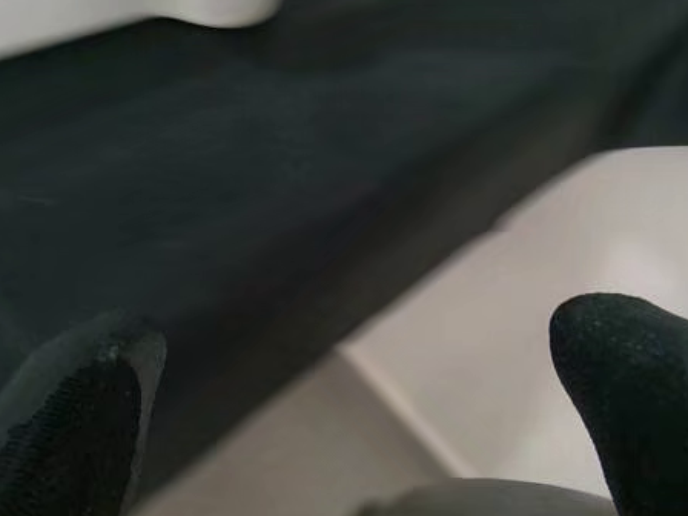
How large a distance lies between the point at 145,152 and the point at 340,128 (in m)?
0.080

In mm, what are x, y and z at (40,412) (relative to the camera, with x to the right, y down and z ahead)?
(-34, 17, 67)

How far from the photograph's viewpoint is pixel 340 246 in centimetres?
23.1

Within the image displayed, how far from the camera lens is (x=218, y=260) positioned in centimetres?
20.0

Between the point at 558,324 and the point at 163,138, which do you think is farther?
the point at 163,138

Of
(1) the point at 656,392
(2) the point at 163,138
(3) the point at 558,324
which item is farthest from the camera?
(2) the point at 163,138

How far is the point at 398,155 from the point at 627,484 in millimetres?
186

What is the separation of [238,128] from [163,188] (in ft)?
0.135

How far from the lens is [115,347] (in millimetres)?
82

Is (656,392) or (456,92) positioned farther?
(456,92)

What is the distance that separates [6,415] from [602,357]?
0.076 meters

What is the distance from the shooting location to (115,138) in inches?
8.18

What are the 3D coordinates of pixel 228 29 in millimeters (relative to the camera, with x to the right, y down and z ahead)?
(-48, -95, 255)

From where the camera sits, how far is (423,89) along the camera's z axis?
0.921ft

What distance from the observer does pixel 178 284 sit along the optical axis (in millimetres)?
192

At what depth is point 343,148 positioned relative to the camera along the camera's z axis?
24.5 cm

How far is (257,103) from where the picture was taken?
239 millimetres

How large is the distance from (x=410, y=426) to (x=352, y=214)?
0.714 m

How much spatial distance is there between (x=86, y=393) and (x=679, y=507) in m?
0.072

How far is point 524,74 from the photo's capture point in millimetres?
311

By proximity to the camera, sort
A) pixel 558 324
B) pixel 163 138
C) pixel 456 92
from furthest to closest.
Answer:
pixel 456 92 > pixel 163 138 > pixel 558 324

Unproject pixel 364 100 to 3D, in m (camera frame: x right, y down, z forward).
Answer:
(0.009, -0.067, 0.263)

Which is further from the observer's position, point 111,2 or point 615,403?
point 111,2
